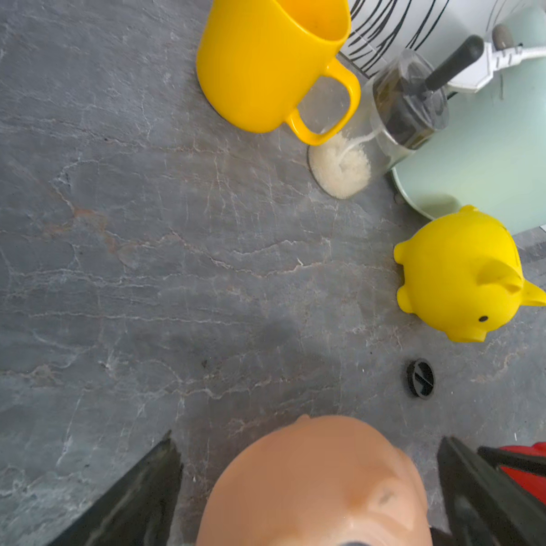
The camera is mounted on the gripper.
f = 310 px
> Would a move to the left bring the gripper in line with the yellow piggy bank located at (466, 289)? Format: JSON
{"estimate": false}
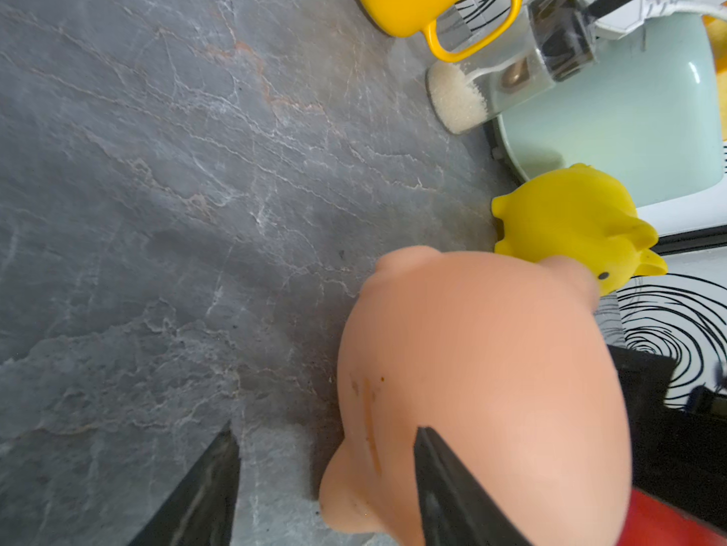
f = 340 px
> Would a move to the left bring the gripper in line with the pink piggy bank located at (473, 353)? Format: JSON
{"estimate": false}
